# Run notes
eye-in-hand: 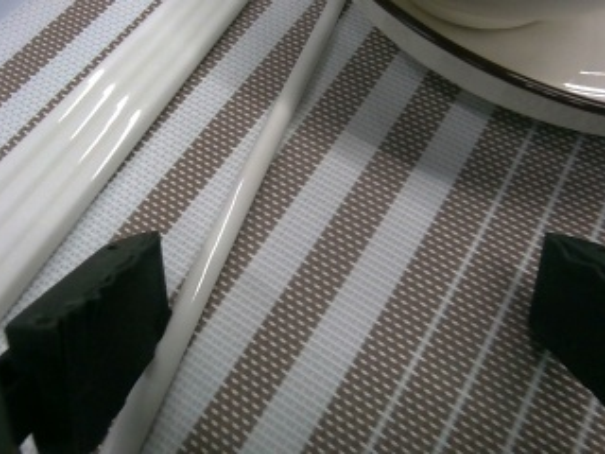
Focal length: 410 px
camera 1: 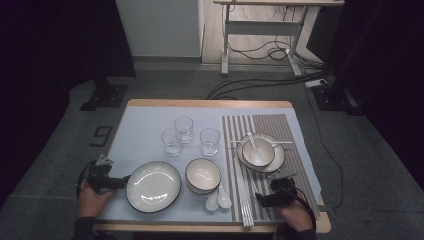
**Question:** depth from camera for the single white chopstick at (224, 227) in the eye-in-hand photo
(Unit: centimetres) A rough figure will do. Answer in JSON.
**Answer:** {"estimate_cm": 11}

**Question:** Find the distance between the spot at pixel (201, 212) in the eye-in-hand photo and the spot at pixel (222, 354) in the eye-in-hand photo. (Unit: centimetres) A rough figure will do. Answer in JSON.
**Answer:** {"estimate_cm": 4}

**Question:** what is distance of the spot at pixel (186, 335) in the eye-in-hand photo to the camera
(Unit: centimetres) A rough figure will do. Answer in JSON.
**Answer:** {"estimate_cm": 10}

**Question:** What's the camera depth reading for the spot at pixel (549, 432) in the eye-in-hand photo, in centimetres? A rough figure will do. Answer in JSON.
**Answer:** {"estimate_cm": 9}

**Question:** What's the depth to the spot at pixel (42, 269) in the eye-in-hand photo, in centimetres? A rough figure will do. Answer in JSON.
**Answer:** {"estimate_cm": 10}

